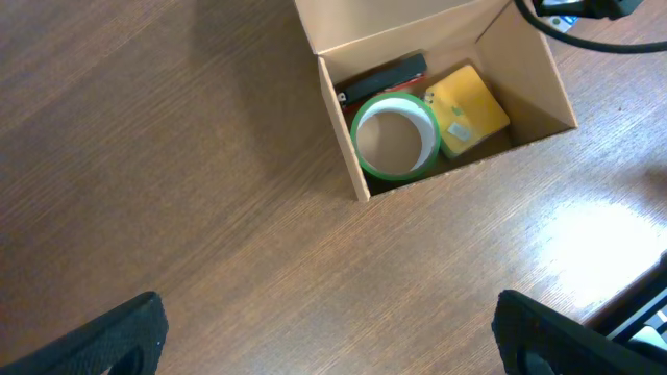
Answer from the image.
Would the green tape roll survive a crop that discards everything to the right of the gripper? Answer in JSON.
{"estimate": "no"}
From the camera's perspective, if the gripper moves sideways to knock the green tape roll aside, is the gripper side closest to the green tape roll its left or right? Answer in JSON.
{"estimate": "right"}
